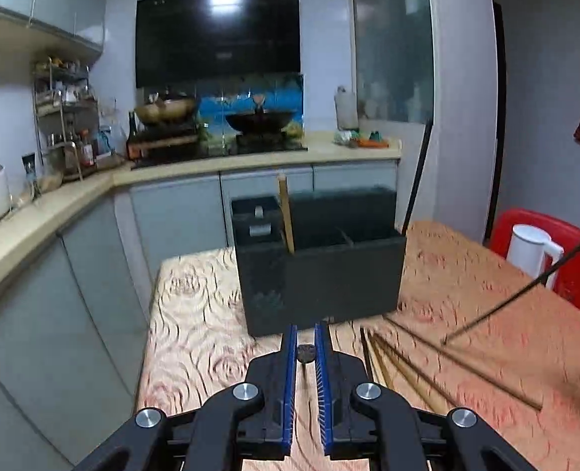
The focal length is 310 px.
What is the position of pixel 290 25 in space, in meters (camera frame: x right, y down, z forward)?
(-0.008, -1.091, 1.332)

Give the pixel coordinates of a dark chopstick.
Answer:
(306, 354)

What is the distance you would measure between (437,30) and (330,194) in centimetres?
92.1

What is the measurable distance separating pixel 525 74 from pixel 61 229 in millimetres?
2777

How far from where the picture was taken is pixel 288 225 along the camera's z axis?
312 millimetres

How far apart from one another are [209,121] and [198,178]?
0.595m

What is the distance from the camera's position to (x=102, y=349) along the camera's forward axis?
78.8cm

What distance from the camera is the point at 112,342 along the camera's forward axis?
0.883m

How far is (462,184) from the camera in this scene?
103.9 centimetres

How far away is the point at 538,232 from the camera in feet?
2.307

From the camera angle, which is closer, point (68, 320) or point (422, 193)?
point (68, 320)

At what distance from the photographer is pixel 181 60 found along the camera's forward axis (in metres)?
1.298

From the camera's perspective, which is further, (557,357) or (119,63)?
(119,63)

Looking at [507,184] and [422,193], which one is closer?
[422,193]

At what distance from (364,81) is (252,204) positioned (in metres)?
1.430

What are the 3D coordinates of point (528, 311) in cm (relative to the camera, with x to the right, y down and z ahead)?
(37.1, 11.3, 36.6)

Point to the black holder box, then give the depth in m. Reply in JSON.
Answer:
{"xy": [332, 275], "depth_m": 0.358}

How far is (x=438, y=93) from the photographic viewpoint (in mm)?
905

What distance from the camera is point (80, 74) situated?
115.1 centimetres

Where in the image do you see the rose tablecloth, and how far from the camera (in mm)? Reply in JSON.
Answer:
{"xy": [202, 315], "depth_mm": 420}
